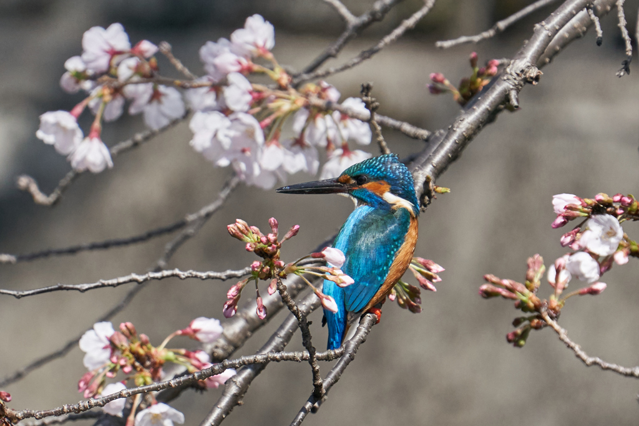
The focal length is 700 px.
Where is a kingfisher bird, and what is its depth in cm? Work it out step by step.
Location: (369, 236)
Edge pixels: (341, 345), (382, 156)
Size in the image = √((382 − 341)² + (345 − 156)²) = 193 px
Physical size ≈ 11.1 cm
Depth = focal length × physical size / size in the image = 700 × 11.1 / 193 = 40.3 cm
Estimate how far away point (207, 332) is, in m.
0.457
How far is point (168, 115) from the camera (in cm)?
56.8
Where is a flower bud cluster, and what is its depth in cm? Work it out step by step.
Location: (465, 82)
Edge pixels: (430, 92), (497, 69)
Size in the image = √((497 − 430)² + (92 − 69)²) = 71 px
Physical size ≈ 5.1 cm
Depth = focal length × physical size / size in the image = 700 × 5.1 / 71 = 50.3 cm
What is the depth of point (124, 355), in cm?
44.9
